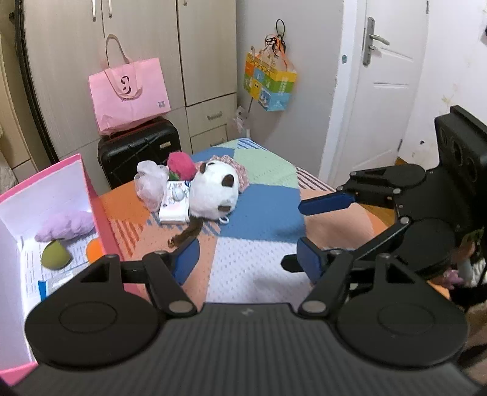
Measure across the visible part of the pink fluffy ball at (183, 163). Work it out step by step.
Actual size ≈ 3.7 cm
Opposite edges: (175, 173), (190, 156)
Size in the image = √((190 − 175)² + (173 − 156)²) = 23 px
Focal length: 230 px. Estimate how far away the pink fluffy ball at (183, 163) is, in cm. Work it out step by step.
Depth = focal length × actual size / size in the image = 230 × 3.7 / 23 = 37.0 cm
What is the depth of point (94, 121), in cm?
80.2
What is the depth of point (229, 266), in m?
0.269
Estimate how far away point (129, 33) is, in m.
0.696
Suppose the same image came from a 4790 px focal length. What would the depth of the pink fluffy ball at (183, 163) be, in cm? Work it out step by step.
Depth = focal length × actual size / size in the image = 4790 × 3.7 / 23 = 770.6 cm
